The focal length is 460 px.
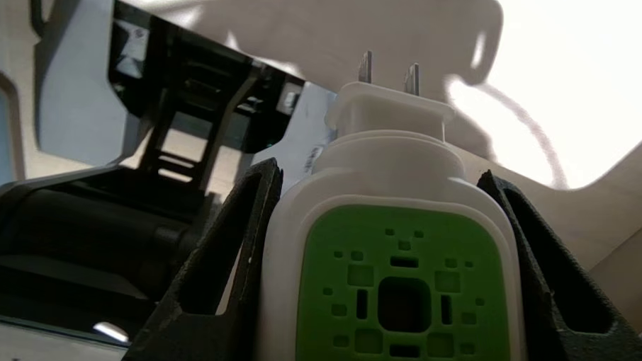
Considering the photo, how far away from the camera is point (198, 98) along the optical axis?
2.746ft

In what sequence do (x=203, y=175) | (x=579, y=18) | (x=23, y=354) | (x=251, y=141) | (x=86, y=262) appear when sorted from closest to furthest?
(x=579, y=18) → (x=23, y=354) → (x=86, y=262) → (x=203, y=175) → (x=251, y=141)

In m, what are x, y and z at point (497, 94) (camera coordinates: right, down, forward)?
(0.096, -0.047, 0.248)

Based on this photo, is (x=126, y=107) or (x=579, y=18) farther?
(x=126, y=107)

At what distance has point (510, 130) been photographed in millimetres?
262

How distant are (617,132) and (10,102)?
51.91 inches

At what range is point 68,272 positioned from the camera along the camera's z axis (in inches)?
12.80

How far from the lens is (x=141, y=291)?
1.162ft

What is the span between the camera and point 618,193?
1225 millimetres

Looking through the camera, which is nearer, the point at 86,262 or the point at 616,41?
the point at 616,41

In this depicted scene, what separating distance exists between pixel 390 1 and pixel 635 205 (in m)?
1.350

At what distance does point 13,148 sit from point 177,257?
1.091 metres

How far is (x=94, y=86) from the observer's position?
2.752 ft

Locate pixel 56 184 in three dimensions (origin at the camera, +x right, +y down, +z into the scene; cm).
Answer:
(-25.0, 0.4, 44.3)

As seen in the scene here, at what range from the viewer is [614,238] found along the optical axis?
1.337 m

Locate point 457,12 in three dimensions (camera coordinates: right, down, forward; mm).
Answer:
(65, -80, 220)

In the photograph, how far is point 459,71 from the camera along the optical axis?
24.0 centimetres

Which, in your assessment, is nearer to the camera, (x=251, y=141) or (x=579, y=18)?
(x=579, y=18)

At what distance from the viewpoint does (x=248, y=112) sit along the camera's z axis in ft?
3.001

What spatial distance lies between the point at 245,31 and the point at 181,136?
0.601 metres

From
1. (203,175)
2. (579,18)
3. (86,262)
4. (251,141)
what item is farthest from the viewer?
(251,141)

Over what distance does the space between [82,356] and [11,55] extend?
43.87 inches

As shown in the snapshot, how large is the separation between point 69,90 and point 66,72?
34 millimetres
